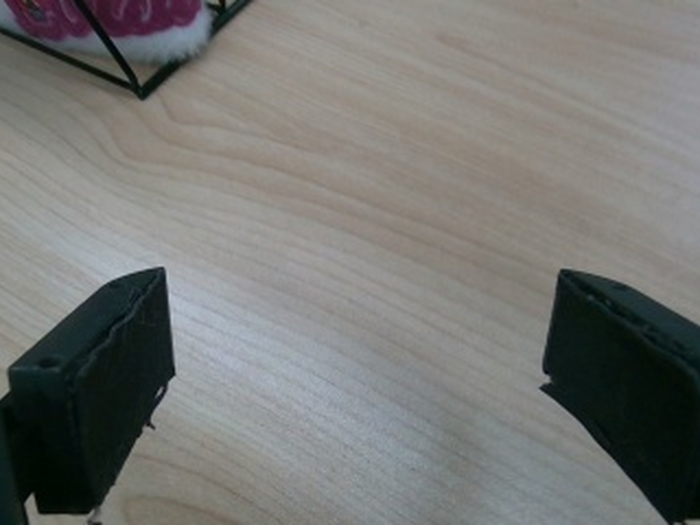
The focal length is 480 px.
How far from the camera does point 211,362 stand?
0.145m

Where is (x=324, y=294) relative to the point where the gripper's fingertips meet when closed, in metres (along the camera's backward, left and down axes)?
(-0.045, 0.009, 0.004)

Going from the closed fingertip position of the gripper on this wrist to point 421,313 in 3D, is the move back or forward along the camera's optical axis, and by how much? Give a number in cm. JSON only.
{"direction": "forward", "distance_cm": 4.4}

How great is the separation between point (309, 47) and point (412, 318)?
0.457 feet

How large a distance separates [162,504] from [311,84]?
6.64 inches

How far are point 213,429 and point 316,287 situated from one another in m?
0.054

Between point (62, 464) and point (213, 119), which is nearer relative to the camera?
point (62, 464)

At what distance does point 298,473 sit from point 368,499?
20mm

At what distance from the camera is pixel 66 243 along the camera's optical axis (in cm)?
16.2

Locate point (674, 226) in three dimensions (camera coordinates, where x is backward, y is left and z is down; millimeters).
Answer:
(-178, -116, -13)

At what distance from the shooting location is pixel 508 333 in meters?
0.155

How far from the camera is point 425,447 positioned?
0.449 feet

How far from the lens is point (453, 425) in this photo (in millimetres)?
140

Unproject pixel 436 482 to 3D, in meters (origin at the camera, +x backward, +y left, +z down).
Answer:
(-0.133, -0.024, 0.061)

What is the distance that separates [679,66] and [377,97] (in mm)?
136

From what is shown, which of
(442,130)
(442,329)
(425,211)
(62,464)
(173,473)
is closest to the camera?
(62,464)

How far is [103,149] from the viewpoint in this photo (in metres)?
0.184

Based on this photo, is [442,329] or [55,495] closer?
[55,495]

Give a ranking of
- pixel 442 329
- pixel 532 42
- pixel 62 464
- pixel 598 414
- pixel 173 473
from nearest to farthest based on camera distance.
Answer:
pixel 62 464 → pixel 598 414 → pixel 173 473 → pixel 442 329 → pixel 532 42

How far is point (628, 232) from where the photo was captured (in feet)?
0.576

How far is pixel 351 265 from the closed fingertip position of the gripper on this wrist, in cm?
5.1

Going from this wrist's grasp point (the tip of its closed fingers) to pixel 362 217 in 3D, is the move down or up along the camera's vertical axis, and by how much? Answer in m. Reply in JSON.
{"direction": "up", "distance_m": 0.023}

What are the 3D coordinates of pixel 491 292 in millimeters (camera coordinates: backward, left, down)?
(-161, -47, 10)

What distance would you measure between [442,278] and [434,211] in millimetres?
28

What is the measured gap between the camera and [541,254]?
0.169m

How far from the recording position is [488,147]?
0.192m

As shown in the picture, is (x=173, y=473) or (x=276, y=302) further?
(x=276, y=302)
